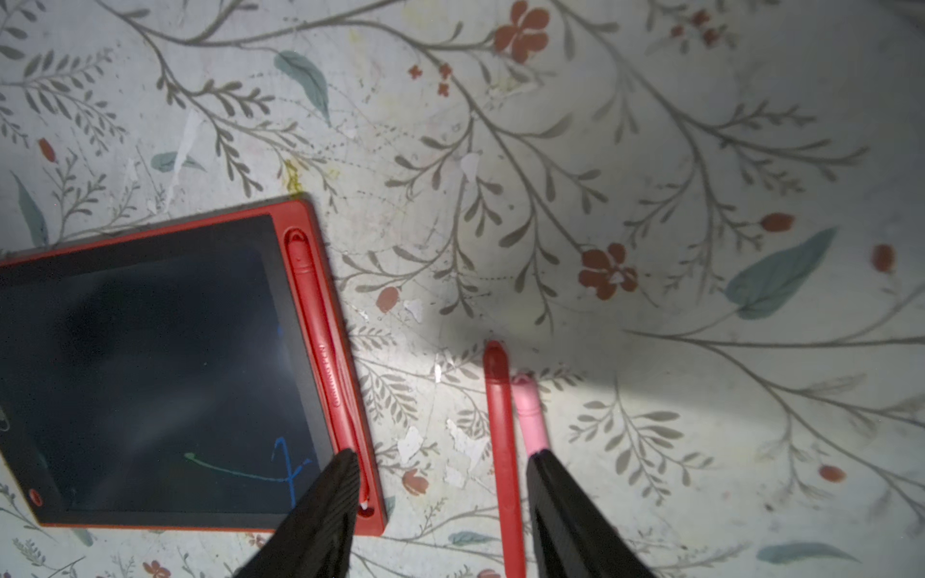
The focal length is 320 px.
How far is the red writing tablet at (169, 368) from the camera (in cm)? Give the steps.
True size ≈ 14.3 cm
Opposite edges: (141, 232), (202, 528)
Apparent size = √((202 − 141)² + (528 − 232)²) = 302 px
Distance from the camera = focal length × true size ÷ apparent size = 320 × 14.3 ÷ 302 = 15.2 cm
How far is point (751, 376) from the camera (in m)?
0.110
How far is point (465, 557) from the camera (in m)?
0.148
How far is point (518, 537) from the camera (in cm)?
13.8
